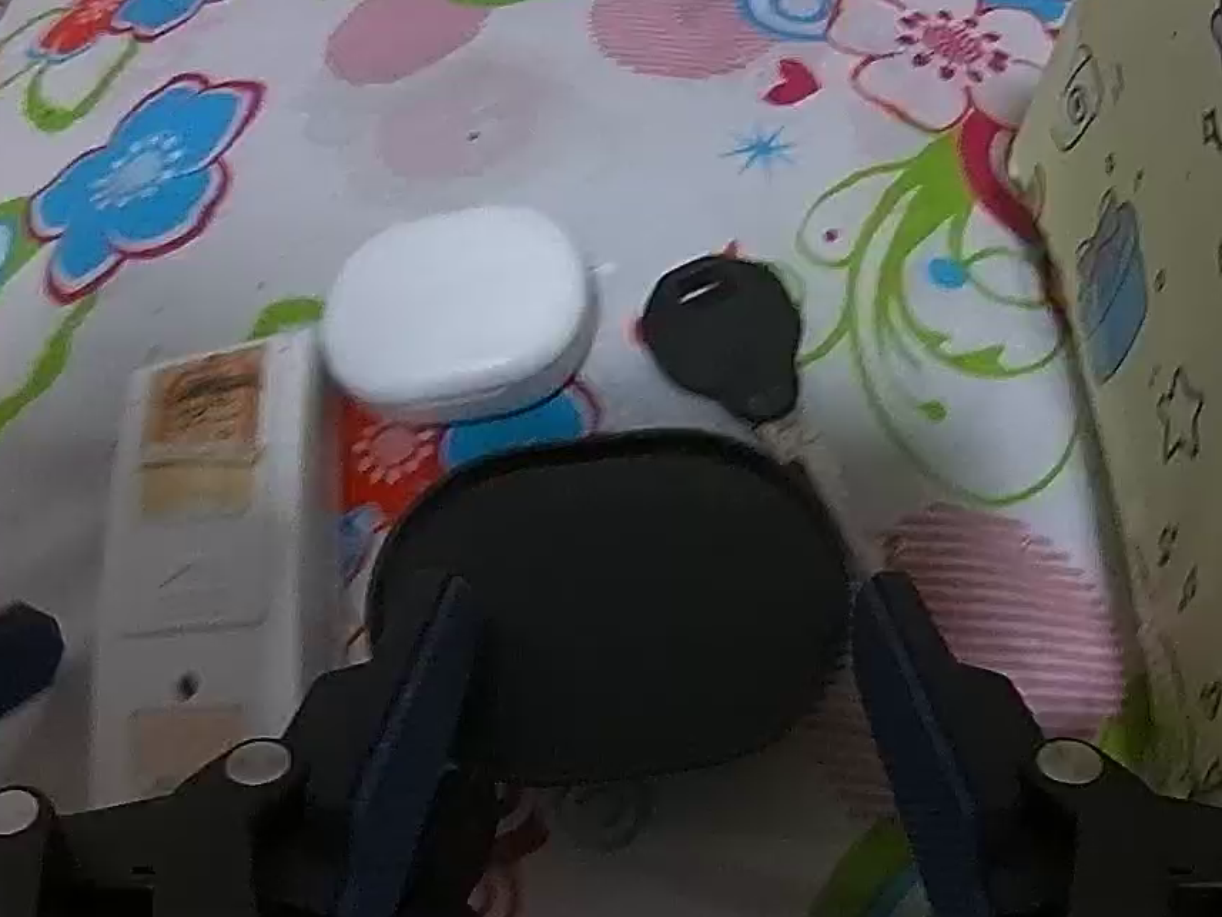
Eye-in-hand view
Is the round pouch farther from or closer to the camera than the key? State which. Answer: Closer
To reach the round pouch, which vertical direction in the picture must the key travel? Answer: Down
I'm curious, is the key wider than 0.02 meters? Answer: Yes
